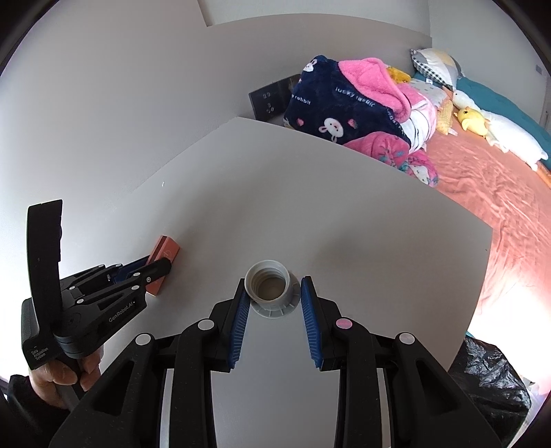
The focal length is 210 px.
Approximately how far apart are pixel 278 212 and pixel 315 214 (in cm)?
3.9

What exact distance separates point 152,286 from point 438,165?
0.865 m

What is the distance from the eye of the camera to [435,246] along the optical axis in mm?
164

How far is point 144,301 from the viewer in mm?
134

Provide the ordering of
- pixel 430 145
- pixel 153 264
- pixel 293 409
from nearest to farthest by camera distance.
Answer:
pixel 293 409
pixel 153 264
pixel 430 145

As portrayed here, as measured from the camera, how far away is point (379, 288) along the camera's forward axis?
0.522ft

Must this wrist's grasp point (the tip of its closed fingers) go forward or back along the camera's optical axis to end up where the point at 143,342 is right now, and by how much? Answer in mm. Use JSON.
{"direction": "back", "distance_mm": 69}

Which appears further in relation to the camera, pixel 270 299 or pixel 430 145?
pixel 430 145

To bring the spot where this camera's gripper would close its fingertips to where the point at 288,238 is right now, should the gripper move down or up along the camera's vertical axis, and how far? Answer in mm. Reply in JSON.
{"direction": "up", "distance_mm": 30}

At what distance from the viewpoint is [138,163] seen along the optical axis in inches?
12.15

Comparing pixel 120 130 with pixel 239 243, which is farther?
pixel 120 130

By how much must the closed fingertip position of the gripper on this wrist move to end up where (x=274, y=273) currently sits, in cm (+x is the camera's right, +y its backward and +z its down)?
(-0.2, -0.3, -1.0)

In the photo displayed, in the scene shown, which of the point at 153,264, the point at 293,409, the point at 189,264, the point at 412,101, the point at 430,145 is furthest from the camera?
the point at 430,145

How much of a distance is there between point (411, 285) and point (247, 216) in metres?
0.180

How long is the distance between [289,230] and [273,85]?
0.394 metres

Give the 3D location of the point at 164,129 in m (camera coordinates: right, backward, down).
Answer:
(-0.202, -0.312, -0.185)

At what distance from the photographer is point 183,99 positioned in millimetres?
302

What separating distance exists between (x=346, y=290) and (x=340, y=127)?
1.092ft

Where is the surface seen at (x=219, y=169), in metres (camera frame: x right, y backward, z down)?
(-0.083, -0.296, -0.092)

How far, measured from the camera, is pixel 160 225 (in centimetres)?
25.5

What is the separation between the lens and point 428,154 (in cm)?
60.2

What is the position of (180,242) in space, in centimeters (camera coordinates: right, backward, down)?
(-11.1, -23.0, 1.2)

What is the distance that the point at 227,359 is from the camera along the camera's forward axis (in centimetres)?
6.4

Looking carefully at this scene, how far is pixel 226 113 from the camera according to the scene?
38.2 centimetres

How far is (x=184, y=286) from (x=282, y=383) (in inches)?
5.15

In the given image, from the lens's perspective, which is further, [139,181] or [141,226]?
[139,181]

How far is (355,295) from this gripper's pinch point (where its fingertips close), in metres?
0.073
